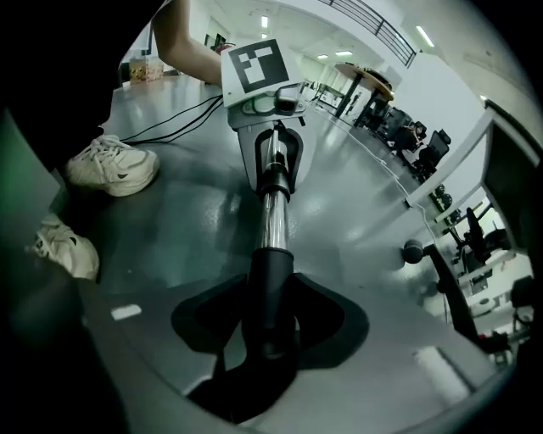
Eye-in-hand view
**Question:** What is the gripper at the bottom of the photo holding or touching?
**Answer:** A black tube

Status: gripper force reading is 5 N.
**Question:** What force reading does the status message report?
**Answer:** 5 N

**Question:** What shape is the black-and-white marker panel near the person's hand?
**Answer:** It is square.

**Question:** How far off is the point at 198,140 from whoever took this picture? No need to be exact.
**Answer:** ~285 mm

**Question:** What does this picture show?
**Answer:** A fisheye view of an office-like room with a shiny grey floor, where a person in white shoes stands beside a device with a black-and-white marker, and office chairs are in the background.

